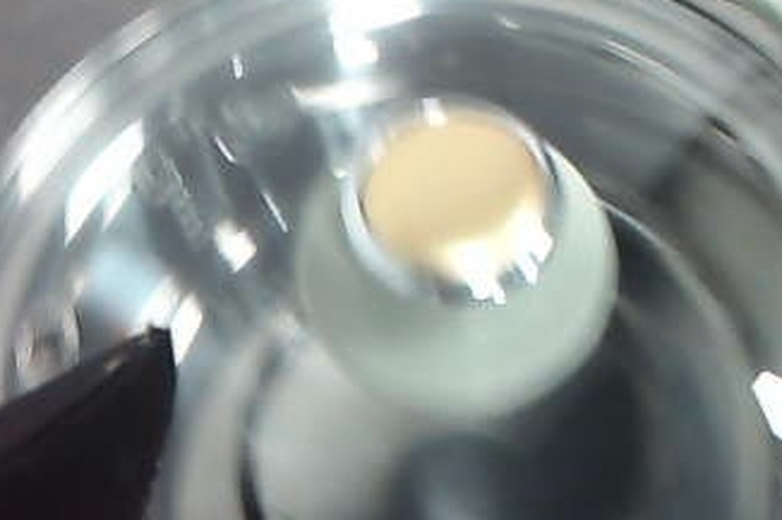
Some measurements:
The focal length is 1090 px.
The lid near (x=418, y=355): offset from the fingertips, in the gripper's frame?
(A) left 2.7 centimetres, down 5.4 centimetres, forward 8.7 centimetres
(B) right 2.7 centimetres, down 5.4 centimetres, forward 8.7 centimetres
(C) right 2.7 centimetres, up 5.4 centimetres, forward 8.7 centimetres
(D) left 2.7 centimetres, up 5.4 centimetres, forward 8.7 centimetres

A

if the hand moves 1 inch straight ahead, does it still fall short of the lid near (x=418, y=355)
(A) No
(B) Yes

B

